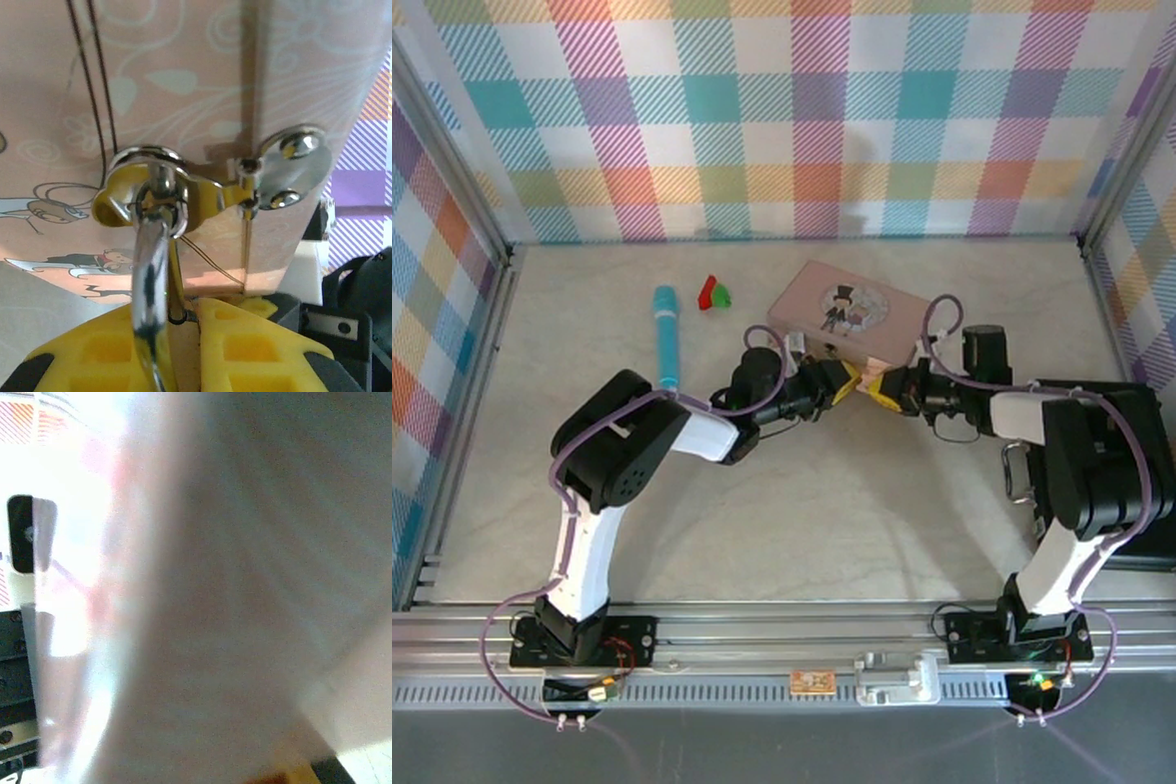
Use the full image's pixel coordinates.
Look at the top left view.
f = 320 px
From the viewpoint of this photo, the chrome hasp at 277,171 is 6 cm away.
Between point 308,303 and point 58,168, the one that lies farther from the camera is point 308,303.
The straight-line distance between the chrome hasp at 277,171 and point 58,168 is 4 cm.
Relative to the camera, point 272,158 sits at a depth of 6 cm.
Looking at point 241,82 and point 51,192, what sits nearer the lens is point 241,82.
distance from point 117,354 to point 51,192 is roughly 4 cm
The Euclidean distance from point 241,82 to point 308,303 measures 16 cm.
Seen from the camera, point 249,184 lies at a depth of 6 cm.
